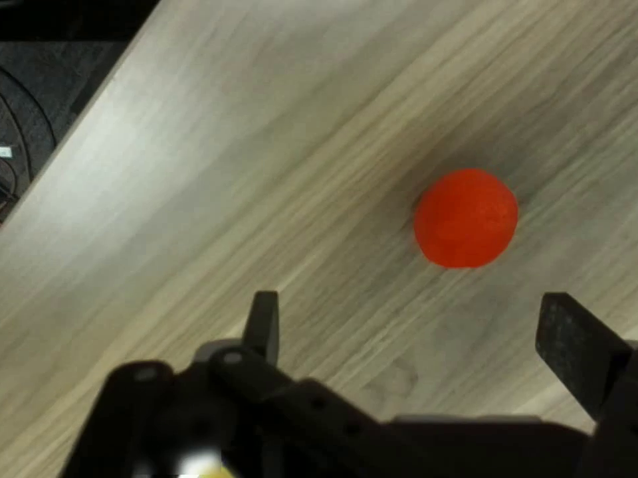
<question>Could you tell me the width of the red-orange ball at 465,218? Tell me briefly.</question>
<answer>About 4.5 centimetres, judging by the image.</answer>
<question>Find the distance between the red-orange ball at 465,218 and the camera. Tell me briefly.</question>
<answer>It's roughly 19.7 centimetres from the lens.</answer>
